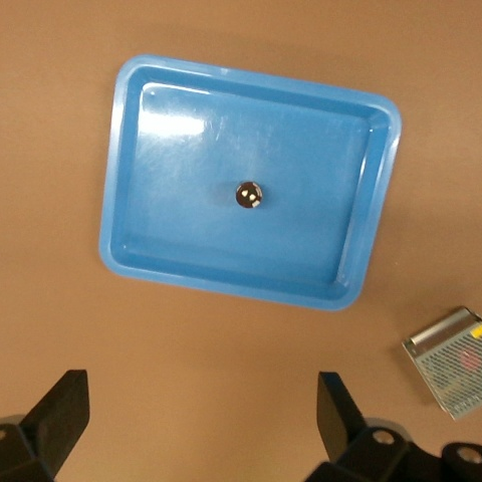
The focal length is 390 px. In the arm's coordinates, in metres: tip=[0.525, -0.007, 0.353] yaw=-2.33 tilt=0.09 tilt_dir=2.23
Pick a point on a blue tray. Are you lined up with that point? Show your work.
Blue tray: pixel (200, 130)
Where the gripper would land: (223, 244)
Offset right in the picture ≈ -0.024 m
Offset up in the picture ≈ 0.145 m
Picture right, in the arm's axes = (cos(yaw), sin(yaw)) = (cos(-2.33), sin(-2.33)) = (-0.688, -0.725)
Picture up, in the arm's axes = (-sin(yaw), cos(yaw)) = (0.725, -0.688)
Move = offset right * picture right + offset up * picture up = -0.024 * (-0.688, -0.725) + 0.145 * (0.725, -0.688) = (0.122, -0.082) m
Target = tip + move = (0.525, -0.007) + (0.122, -0.082) = (0.647, -0.089) m
Length of the move = sqrt(0.122^2 + (-0.082)^2) = 0.147 m
Lined up (within 0.02 m)? 0.147 >= 0.02, so no
